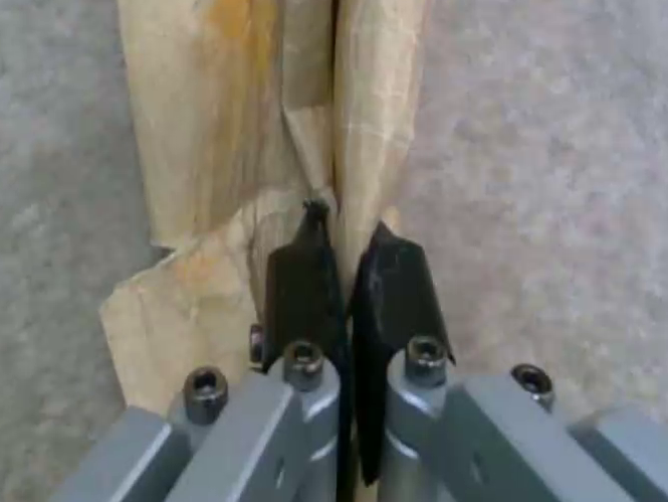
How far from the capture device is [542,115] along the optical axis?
18.9 centimetres

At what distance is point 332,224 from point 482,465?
60 millimetres

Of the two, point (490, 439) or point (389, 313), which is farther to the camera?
point (389, 313)

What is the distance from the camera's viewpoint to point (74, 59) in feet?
0.417

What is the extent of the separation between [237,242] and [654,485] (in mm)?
102

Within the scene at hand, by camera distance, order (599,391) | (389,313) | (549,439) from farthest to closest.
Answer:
1. (599,391)
2. (389,313)
3. (549,439)

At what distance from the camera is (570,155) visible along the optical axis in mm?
189

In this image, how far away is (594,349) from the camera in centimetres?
16.7

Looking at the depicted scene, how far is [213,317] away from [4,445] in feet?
0.169

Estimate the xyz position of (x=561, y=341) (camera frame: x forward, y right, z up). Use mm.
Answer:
(162, 71, -21)

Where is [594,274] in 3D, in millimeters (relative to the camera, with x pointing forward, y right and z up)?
(176, 88, -6)

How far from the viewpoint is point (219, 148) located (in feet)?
0.437

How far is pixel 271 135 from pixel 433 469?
0.082 meters

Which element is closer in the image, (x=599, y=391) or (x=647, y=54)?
(x=599, y=391)

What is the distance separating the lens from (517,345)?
0.155 meters

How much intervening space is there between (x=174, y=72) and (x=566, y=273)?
13.4 cm

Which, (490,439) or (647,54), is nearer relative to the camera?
(490,439)

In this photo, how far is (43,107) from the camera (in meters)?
0.122

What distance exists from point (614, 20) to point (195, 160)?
0.637 ft

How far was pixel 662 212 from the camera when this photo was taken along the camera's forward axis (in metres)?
0.200

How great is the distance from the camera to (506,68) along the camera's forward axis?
7.44 inches

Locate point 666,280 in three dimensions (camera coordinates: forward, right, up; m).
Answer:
(0.190, 0.120, -0.008)

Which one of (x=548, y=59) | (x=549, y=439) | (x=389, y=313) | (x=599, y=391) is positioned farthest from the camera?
(x=548, y=59)
